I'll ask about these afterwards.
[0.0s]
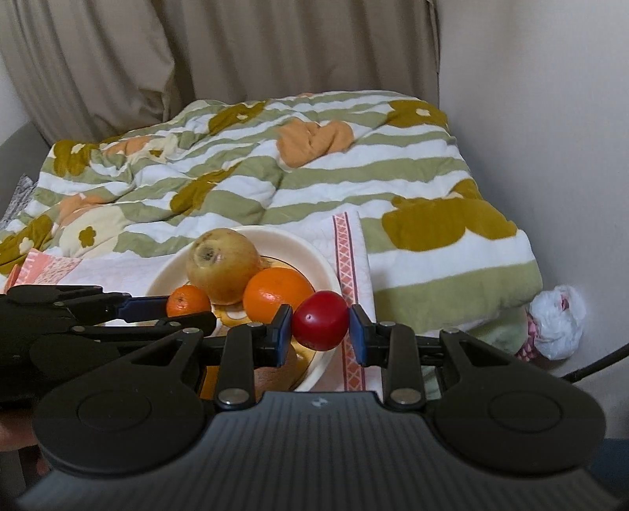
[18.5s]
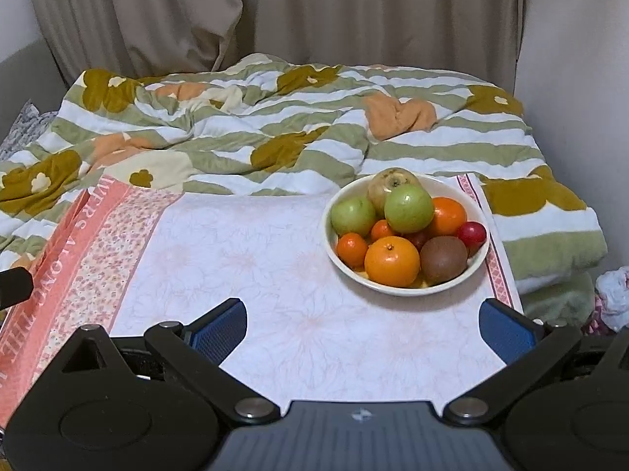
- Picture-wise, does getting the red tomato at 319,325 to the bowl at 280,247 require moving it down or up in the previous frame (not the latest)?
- Up
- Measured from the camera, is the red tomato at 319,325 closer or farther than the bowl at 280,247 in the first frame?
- Closer
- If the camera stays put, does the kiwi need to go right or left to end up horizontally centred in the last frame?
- Left
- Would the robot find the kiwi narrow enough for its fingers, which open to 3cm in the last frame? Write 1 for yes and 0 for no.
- 0
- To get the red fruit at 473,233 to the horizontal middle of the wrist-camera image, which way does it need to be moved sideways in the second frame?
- Left
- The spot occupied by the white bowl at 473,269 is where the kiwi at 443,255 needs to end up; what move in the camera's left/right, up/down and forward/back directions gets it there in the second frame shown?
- 3.3cm right, then 1.5cm down, then 0.3cm back
